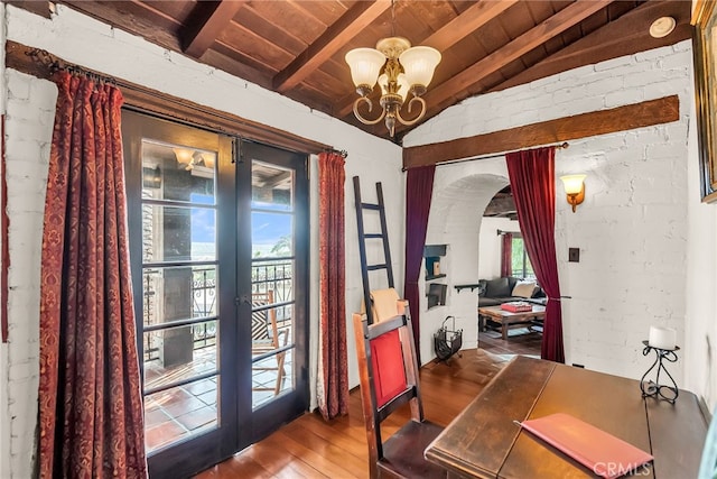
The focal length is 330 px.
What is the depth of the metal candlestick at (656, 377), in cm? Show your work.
Edges: (676, 346), (671, 404)
Real size ≈ 24.8 cm
Apparent size = √((676 - 671)² + (404 - 346)²) = 58 px
Depth = focal length × real size / apparent size = 330 × 24.8 / 58 = 141.1 cm
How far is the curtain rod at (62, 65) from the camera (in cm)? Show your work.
Edges: (29, 51), (116, 85)
Real size ≈ 39.6 cm
Apparent size = √((116 - 29)² + (85 - 51)²) = 93 px
Depth = focal length × real size / apparent size = 330 × 39.6 / 93 = 140.5 cm
